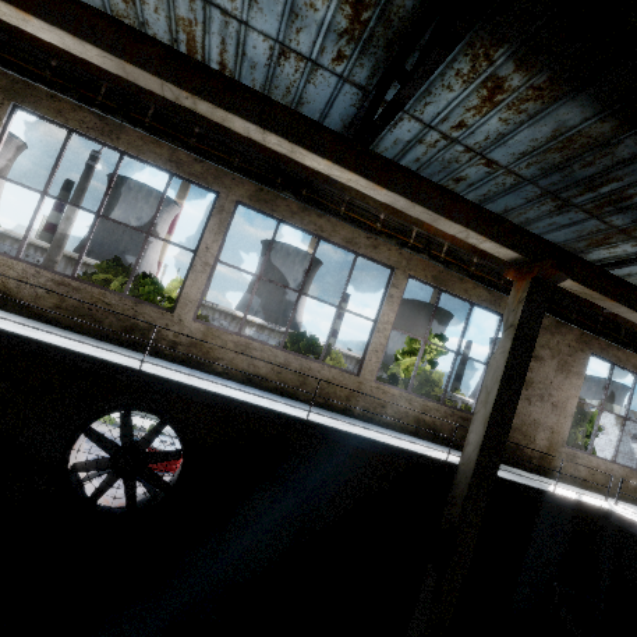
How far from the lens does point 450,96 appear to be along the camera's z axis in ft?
23.0

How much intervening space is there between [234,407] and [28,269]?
4772 millimetres

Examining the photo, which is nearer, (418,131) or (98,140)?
(418,131)

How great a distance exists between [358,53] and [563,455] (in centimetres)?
1050

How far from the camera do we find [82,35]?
598 cm

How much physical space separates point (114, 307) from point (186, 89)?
172 inches

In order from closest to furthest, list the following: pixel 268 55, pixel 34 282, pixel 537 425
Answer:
pixel 268 55 → pixel 34 282 → pixel 537 425

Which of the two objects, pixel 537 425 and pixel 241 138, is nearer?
pixel 241 138

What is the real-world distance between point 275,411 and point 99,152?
1017 centimetres

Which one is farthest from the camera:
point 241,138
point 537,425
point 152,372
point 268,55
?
point 537,425

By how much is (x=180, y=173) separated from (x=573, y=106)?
276 inches

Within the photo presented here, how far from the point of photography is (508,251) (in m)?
7.45

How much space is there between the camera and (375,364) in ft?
32.8

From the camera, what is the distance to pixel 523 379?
736 centimetres

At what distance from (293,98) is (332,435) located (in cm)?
626

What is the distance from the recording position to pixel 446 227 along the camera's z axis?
7437 mm

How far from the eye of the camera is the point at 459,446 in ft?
34.2

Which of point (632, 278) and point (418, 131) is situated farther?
point (632, 278)

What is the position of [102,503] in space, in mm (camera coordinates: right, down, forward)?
(-4115, 3587, 8835)

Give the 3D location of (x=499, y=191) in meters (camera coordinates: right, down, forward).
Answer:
(3.79, -2.62, 9.09)

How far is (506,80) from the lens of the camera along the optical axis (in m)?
6.28

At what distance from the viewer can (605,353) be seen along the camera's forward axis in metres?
11.5

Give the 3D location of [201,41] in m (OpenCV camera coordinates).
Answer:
(-1.97, -4.74, 8.04)
